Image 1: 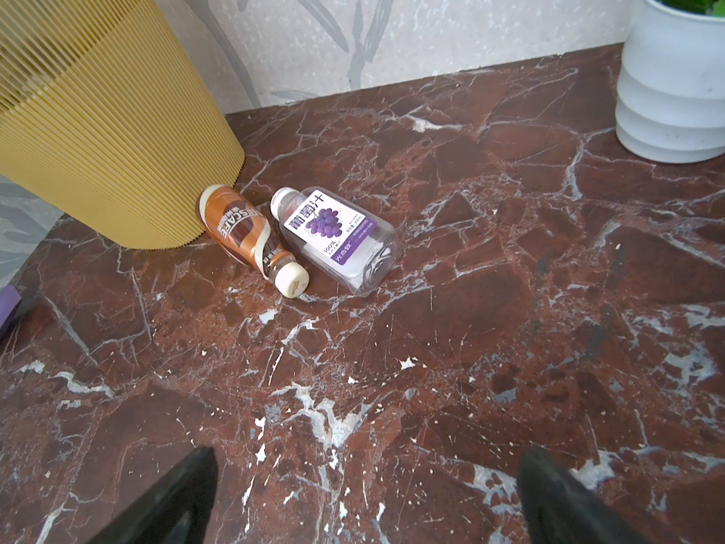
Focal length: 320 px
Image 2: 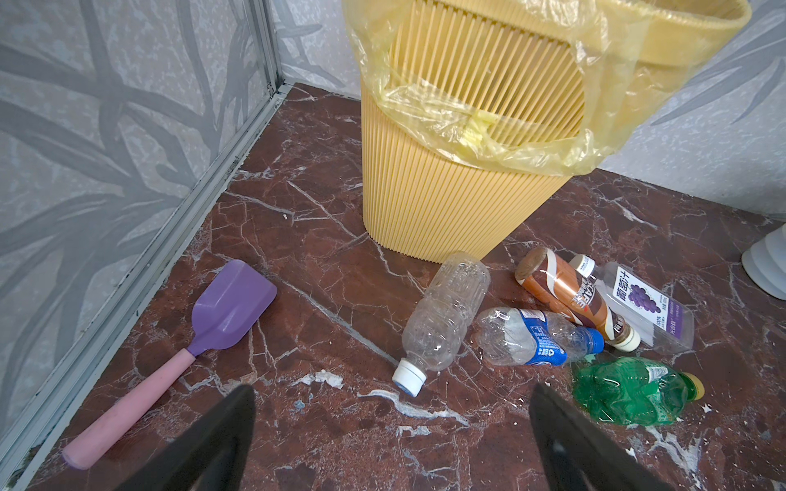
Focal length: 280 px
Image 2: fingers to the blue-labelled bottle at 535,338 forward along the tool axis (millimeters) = 172
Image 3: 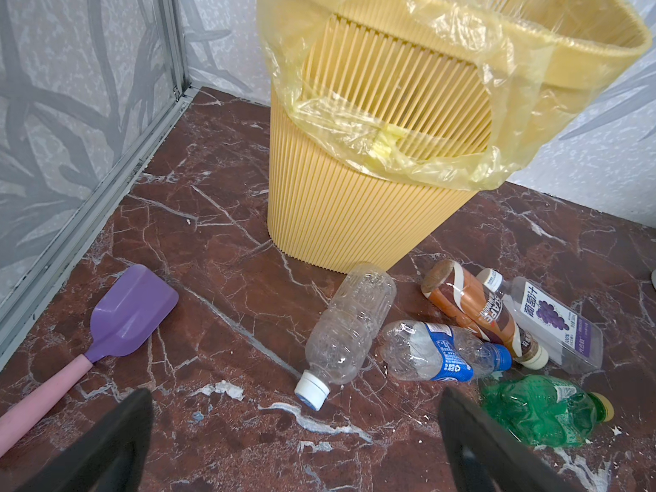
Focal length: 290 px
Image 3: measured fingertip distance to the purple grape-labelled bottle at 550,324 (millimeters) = 441
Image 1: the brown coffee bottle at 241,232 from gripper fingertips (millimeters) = 282
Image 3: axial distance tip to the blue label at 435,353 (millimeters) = 167
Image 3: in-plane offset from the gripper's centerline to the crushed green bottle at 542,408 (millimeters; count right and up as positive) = (275, -206)
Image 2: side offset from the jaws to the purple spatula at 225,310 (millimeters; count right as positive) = -182
